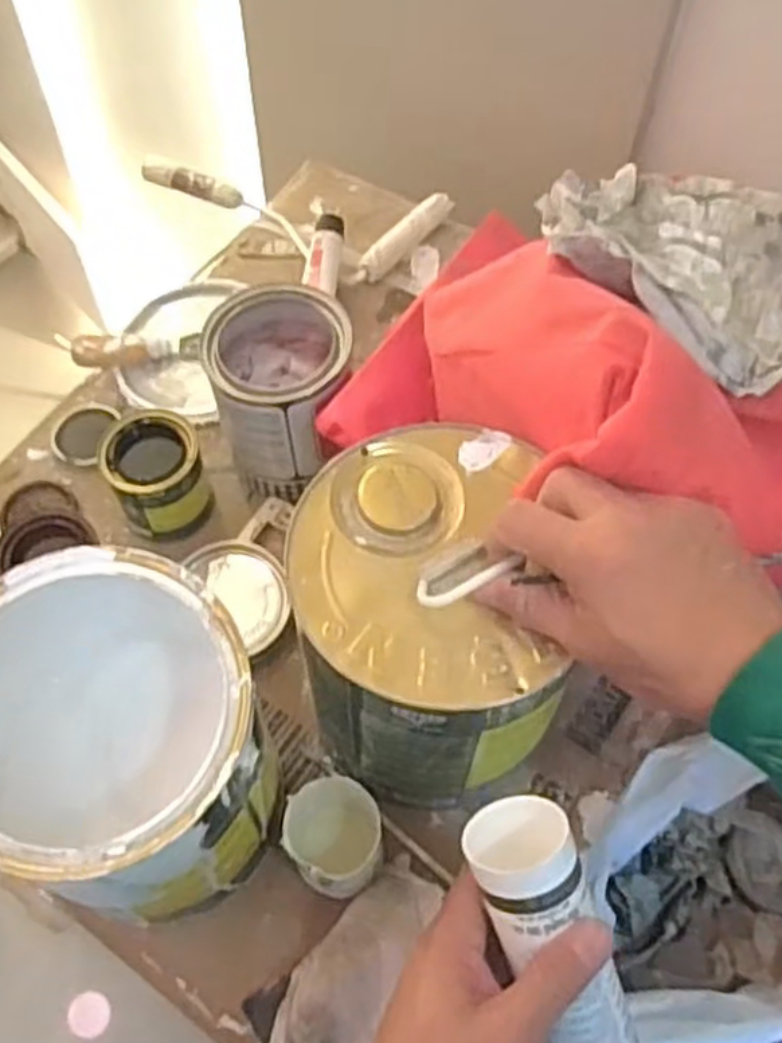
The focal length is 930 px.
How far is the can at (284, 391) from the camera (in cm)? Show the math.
Edges: (286, 284), (286, 501)
True size across the view ≈ 16.3 cm
Apparent size = 501 - 284 = 217 px
Depth = focal length · true size / apparent size = 930 · 16.3 / 217 = 69.9 cm
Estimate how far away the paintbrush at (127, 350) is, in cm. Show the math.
Edges: (55, 343), (200, 343)
True size across the view ≈ 12.5 cm
Apparent size = 200 - 55 = 145 px
Depth = focal length · true size / apparent size = 930 · 12.5 / 145 = 80.2 cm
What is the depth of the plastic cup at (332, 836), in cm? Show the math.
Edges: (333, 773), (333, 900)
True size across the view ≈ 7.7 cm
Apparent size = 900 - 773 = 127 px
Depth = focal length · true size / apparent size = 930 · 7.7 / 127 = 56.4 cm
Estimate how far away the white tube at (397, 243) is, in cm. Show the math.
Edges: (355, 282), (450, 198)
True size across the view ≈ 11.5 cm
Apparent size = √((450 - 355)² + (282 - 198)²) = 127 px
Depth = focal length · true size / apparent size = 930 · 11.5 / 127 = 84.2 cm
